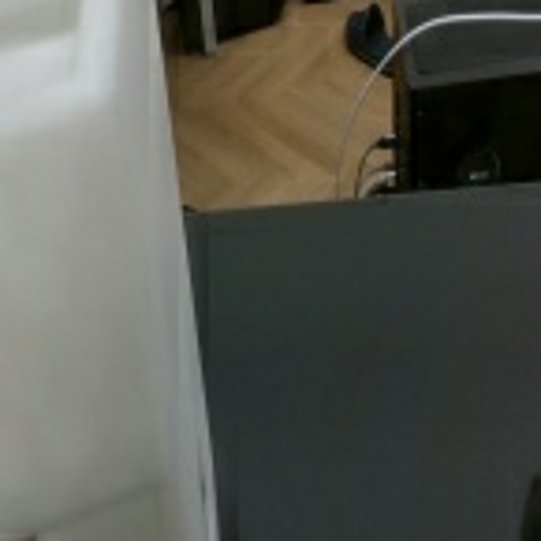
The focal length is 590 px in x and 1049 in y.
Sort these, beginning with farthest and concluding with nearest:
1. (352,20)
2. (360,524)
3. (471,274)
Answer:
1. (352,20)
2. (471,274)
3. (360,524)

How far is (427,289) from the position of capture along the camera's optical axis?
0.757 ft

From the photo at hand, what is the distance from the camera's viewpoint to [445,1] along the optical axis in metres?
0.995

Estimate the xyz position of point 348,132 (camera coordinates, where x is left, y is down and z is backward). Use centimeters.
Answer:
(-25.2, -25.0, -189.8)

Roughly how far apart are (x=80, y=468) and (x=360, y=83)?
6.744 ft

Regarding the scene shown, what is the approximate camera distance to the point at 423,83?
881mm

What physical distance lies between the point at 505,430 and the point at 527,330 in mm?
31

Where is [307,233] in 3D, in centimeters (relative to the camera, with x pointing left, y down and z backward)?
(-1.6, -0.9, -25.8)

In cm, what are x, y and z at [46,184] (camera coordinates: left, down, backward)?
(2.1, -0.5, -5.5)

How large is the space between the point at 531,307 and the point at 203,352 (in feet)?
0.398

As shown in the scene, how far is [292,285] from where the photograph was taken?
24.1 centimetres

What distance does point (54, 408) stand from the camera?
0.206ft

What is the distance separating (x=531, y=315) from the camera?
0.217 meters

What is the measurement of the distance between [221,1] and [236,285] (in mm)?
2214

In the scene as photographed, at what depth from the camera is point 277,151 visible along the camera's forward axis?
1.905 metres

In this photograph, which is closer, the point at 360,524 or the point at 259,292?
the point at 360,524

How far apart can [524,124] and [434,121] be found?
127mm

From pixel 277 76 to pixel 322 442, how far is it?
2.015 m

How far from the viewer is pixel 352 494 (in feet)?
0.616

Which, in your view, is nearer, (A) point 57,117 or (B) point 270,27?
(A) point 57,117

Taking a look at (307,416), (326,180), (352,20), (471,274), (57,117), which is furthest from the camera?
(352,20)

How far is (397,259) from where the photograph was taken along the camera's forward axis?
9.51 inches

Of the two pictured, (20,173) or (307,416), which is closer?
(20,173)
